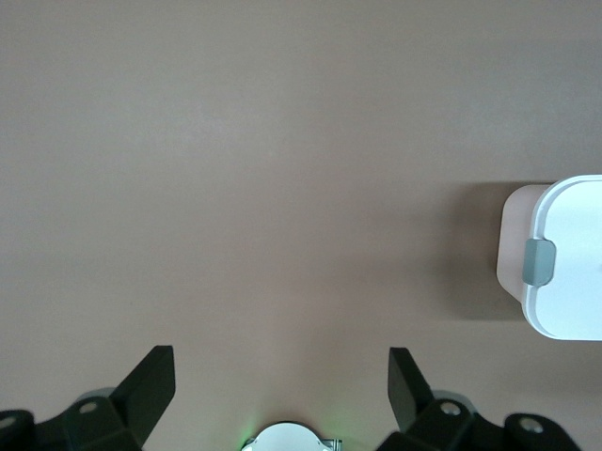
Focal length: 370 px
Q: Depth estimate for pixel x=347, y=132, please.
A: ~24.6 inches.
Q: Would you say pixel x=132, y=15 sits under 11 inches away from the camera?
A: No.
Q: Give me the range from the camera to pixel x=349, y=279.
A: ~26.6 inches.
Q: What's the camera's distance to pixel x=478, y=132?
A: ~24.5 inches.
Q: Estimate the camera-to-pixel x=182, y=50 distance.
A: ~23.8 inches.
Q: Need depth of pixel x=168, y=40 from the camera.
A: ~23.7 inches.
